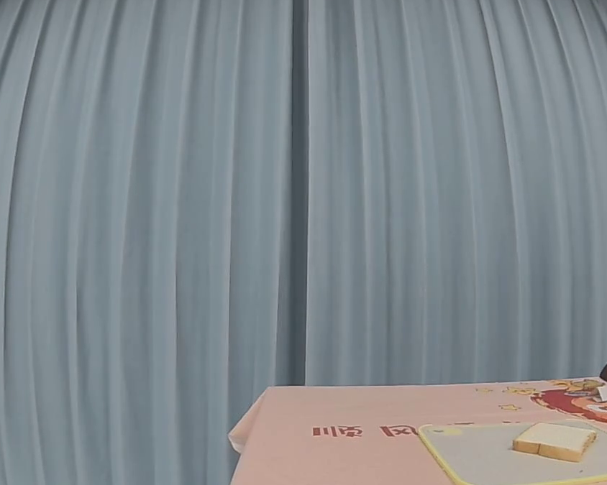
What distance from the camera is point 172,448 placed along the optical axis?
3.802 feet

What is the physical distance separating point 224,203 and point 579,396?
1.172m

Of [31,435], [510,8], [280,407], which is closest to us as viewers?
[280,407]

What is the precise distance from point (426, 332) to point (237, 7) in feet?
5.010

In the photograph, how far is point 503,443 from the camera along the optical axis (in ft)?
1.188

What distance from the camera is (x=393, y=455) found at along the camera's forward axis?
35.3cm

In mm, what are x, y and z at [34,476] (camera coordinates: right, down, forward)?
(-1125, 919, 1125)

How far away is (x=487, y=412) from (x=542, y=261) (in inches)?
42.53

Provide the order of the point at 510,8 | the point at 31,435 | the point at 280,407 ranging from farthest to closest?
the point at 510,8 → the point at 31,435 → the point at 280,407

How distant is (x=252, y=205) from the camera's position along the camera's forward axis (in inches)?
52.59

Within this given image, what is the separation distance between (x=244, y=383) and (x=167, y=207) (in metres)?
0.697

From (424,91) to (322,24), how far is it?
49.4cm

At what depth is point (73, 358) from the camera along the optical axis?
121.6 cm

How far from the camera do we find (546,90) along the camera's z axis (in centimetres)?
150.2

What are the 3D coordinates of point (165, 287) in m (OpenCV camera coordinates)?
(-0.492, 0.150, 1.285)

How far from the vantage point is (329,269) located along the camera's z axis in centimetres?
130.3

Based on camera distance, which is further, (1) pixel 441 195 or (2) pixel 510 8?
(2) pixel 510 8

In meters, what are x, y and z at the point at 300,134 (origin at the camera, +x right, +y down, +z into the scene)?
(-0.008, -0.406, 1.404)

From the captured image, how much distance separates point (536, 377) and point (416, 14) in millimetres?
1623

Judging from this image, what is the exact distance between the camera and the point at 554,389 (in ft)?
2.157

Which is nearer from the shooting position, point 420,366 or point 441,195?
point 420,366

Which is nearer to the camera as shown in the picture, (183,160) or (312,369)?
(312,369)

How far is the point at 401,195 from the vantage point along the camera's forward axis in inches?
55.61
